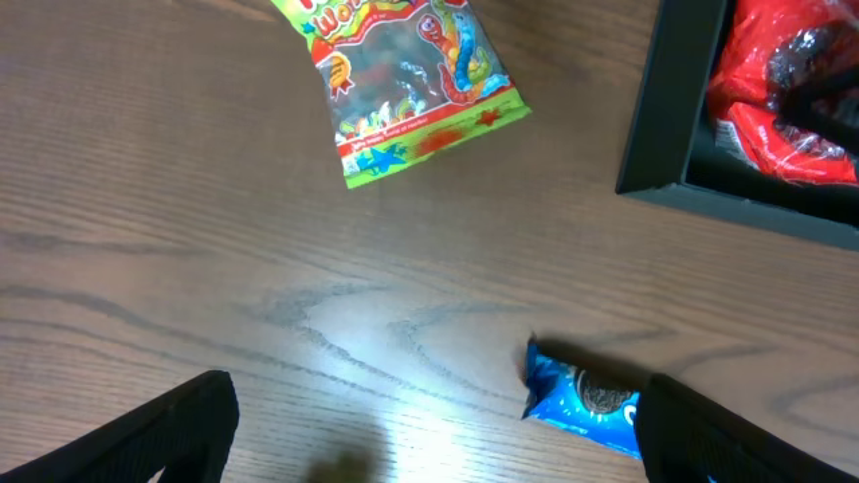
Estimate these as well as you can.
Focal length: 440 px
Query: Fingertips: closer than 0.54 m to the blue Oreo pack? Reply YES or NO.
Result: YES
Query: How far off are the gripper fingertips from the Haribo packet @ x=422, y=93, in metres? No need to be exact. Just the number.
Result: 0.25
